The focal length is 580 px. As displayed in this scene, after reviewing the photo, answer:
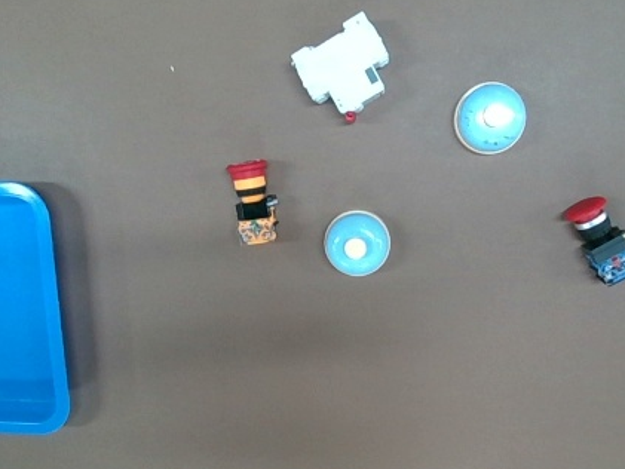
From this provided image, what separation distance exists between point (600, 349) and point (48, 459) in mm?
609

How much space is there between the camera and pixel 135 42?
1.881 feet

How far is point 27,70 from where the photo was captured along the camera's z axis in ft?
1.944

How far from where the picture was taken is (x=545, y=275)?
542 millimetres

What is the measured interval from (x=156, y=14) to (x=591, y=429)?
0.591m

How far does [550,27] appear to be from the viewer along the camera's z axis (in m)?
0.514

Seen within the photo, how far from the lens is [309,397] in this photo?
59.4 cm

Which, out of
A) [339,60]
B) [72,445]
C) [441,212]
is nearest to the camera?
[339,60]

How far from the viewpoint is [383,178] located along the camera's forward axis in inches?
21.85

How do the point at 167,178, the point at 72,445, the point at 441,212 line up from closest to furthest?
the point at 441,212
the point at 167,178
the point at 72,445

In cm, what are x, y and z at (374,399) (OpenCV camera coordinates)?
(6.5, 17.2, 58.4)

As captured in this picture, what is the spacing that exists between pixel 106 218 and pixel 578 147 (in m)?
0.466

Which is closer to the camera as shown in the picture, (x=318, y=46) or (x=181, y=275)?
(x=318, y=46)

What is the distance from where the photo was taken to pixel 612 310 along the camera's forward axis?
53.5 cm

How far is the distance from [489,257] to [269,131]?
245 mm

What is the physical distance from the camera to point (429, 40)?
20.96 inches

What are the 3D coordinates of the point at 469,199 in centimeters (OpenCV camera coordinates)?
(15.1, -3.3, 54.5)

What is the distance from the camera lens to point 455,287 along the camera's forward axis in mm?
557

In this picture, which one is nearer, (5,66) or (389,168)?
(389,168)

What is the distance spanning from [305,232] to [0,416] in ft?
1.264

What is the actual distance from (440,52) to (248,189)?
216mm

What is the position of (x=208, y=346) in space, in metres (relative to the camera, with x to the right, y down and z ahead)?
(-0.108, 0.118, 0.603)
